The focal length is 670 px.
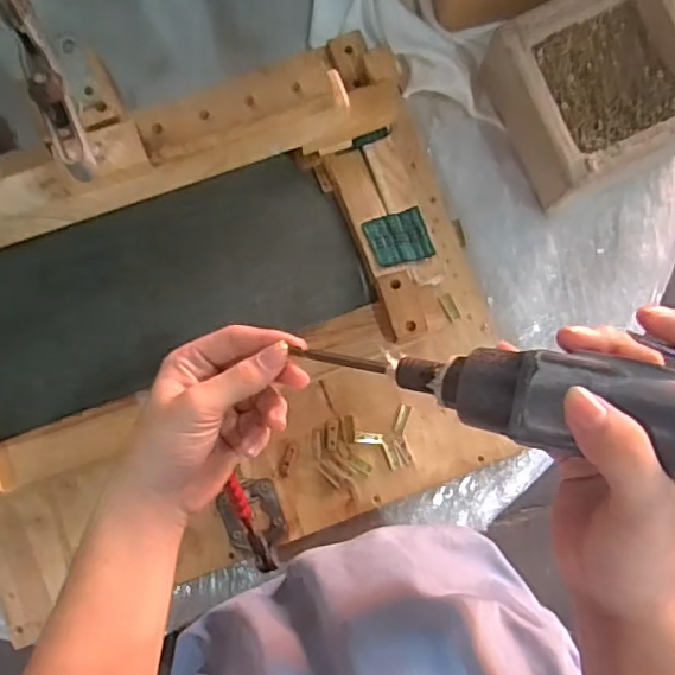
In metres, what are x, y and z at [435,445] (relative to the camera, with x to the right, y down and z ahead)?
(0.097, 0.108, 0.650)

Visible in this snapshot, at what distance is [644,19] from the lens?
0.708 metres

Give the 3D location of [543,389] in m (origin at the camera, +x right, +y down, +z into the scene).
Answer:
(0.097, 0.026, 0.315)

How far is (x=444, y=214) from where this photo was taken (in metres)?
0.703

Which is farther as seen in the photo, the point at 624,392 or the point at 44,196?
the point at 44,196

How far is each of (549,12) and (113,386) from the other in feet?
1.758

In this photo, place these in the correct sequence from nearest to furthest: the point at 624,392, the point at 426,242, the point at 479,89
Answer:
1. the point at 624,392
2. the point at 426,242
3. the point at 479,89

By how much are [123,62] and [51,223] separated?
9.61 inches

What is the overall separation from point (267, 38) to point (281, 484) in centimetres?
46.9

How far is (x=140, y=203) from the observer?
1.977 feet

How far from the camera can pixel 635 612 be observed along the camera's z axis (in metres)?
0.311

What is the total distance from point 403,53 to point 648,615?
1.893 ft

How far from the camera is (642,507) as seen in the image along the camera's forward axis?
28.3cm

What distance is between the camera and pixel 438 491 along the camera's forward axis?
66.3cm

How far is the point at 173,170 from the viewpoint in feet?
1.897

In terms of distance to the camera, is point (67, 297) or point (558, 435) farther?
point (67, 297)

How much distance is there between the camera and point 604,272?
0.705 meters

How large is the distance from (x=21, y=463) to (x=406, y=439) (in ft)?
1.159

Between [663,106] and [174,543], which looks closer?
[174,543]

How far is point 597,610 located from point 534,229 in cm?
45.7

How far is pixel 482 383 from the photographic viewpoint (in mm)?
333

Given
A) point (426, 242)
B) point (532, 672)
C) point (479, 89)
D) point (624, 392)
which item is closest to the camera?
point (624, 392)

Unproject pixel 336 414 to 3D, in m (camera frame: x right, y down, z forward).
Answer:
(-0.001, 0.078, 0.656)
